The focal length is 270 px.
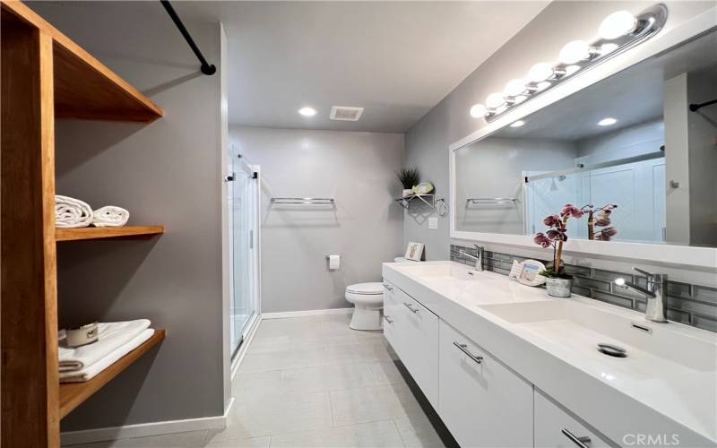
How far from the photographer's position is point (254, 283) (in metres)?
3.19

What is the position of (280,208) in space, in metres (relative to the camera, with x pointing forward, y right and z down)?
(3.30, -0.96, -0.19)

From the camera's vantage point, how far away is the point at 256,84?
2.23 metres

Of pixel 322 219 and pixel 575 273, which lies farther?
pixel 322 219

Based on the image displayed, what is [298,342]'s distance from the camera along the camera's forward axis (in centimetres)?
262

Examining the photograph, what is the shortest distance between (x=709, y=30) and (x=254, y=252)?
3426 millimetres

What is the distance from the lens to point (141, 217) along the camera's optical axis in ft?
4.85

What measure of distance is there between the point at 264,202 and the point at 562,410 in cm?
314

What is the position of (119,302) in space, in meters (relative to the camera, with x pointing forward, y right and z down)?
(1.47, -1.30, 0.43)

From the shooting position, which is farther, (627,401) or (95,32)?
(95,32)

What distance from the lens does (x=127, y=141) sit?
1.47m

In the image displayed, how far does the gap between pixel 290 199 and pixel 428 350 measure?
2.41 meters

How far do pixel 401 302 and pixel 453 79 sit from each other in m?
1.79

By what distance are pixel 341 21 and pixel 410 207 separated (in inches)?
84.1

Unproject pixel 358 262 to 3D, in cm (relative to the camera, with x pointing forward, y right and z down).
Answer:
(348, 1, 49)

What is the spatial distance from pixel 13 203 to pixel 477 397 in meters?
1.62

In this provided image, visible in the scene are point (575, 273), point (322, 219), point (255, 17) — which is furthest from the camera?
point (322, 219)

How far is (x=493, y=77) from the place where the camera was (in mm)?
1828

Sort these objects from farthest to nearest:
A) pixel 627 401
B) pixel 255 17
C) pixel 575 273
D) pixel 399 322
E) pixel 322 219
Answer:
pixel 322 219, pixel 399 322, pixel 255 17, pixel 575 273, pixel 627 401

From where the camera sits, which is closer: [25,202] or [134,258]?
[25,202]

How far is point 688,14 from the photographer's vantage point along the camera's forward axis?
0.90m

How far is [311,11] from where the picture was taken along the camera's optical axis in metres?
1.46

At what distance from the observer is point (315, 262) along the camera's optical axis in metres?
3.38
